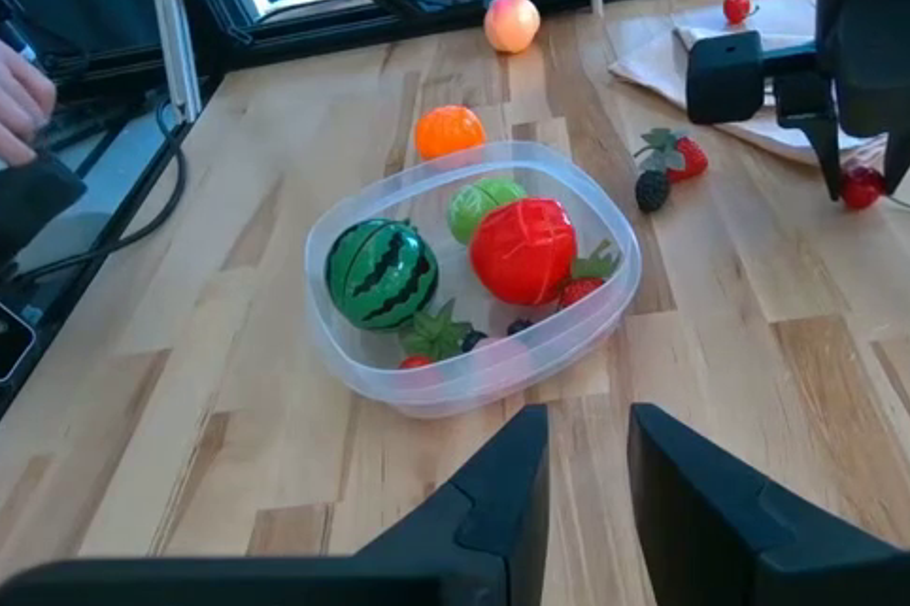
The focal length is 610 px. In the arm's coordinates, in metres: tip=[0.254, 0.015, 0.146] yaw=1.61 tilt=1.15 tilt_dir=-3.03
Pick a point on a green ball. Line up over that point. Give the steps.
Green ball: at (482, 197)
Going straight down, the gripper lands: below the image
Gap right in the image ≈ -0.060 m
Gap up in the image ≈ 0.239 m
Image right, in the arm's axes = (cos(yaw), sin(yaw)) = (cos(1.61), sin(1.61)) = (-0.039, 0.999)
Image up, in the arm's axes = (-sin(yaw), cos(yaw)) = (-0.999, -0.039)
Move = gap right × image right + gap up × image up = -0.060 × (-0.039, 0.999) + 0.239 × (-0.999, -0.039) = (-0.236, -0.069) m
Target = tip + move = (0.254, 0.015) + (-0.236, -0.069) = (0.018, -0.054) m
Length of the move = √((-0.236)² + (-0.069)²) = 0.246 m
Lined up already (within 0.02 m)? 0.246 ≥ 0.02, so no
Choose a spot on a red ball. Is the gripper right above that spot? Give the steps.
Red ball: at (523, 238)
Going straight down, the gripper lands: below the image
Gap right in the image ≈ -0.033 m
Gap up in the image ≈ 0.182 m
Image right, in the arm's axes = (cos(yaw), sin(yaw)) = (cos(1.61), sin(1.61)) = (-0.039, 0.999)
Image up, in the arm's axes = (-sin(yaw), cos(yaw)) = (-0.999, -0.039)
Move = gap right × image right + gap up × image up = -0.033 × (-0.039, 0.999) + 0.182 × (-0.999, -0.039) = (-0.181, -0.040) m
Target = tip + move = (0.254, 0.015) + (-0.181, -0.040) = (0.073, -0.025) m
Length of the move = √((-0.181)² + (-0.040)²) = 0.185 m
Lined up (within 0.02 m)? 0.185 ≥ 0.02, so no
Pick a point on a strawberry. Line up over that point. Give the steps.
Strawberry: at (674, 159)
Going straight down, the gripper lands: below the image
Gap right in the image ≈ 0.057 m
Gap up in the image ≈ 0.290 m
Image right, in the arm's axes = (cos(yaw), sin(yaw)) = (cos(1.61), sin(1.61)) = (-0.039, 0.999)
Image up, in the arm's axes = (-sin(yaw), cos(yaw)) = (-0.999, -0.039)
Move = gap right × image right + gap up × image up = 0.057 × (-0.039, 0.999) + 0.290 × (-0.999, -0.039) = (-0.292, 0.046) m
Target = tip + move = (0.254, 0.015) + (-0.292, 0.046) = (-0.038, 0.061) m
Length of the move = √((-0.292)² + 0.046²) = 0.296 m
Lined up already (within 0.02 m)? 0.296 ≥ 0.02, so no
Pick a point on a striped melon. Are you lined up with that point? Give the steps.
Striped melon: at (382, 267)
Going straight down, the gripper lands: below the image
Gap right in the image ≈ -0.103 m
Gap up in the image ≈ 0.171 m
Image right, in the arm's axes = (cos(yaw), sin(yaw)) = (cos(1.61), sin(1.61)) = (-0.039, 0.999)
Image up, in the arm's axes = (-sin(yaw), cos(yaw)) = (-0.999, -0.039)
Move = gap right × image right + gap up × image up = -0.103 × (-0.039, 0.999) + 0.171 × (-0.999, -0.039) = (-0.167, -0.110) m
Target = tip + move = (0.254, 0.015) + (-0.167, -0.110) = (0.087, -0.095) m
Length of the move = √((-0.167)² + (-0.110)²) = 0.200 m
Lined up (within 0.02 m)? 0.200 ≥ 0.02, so no
